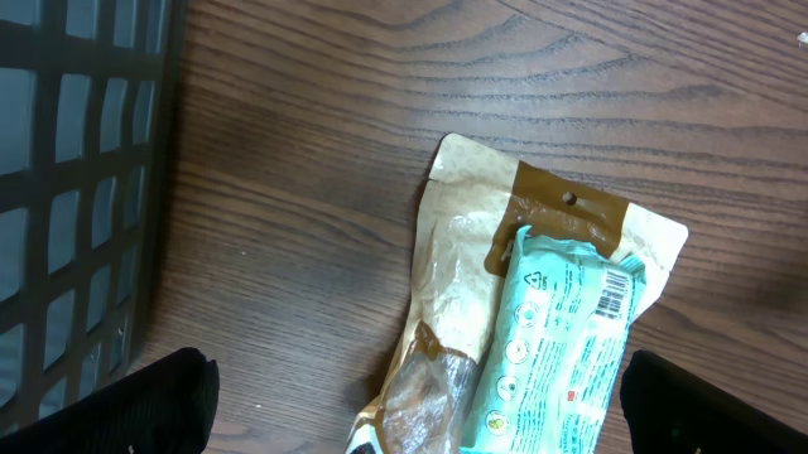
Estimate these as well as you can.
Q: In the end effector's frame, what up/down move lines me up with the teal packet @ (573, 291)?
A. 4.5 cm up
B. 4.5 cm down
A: B
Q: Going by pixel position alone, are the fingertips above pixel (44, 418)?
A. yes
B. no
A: A
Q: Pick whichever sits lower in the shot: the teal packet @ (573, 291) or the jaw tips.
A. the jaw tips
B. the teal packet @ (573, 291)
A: A
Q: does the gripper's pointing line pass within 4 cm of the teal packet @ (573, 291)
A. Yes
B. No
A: B
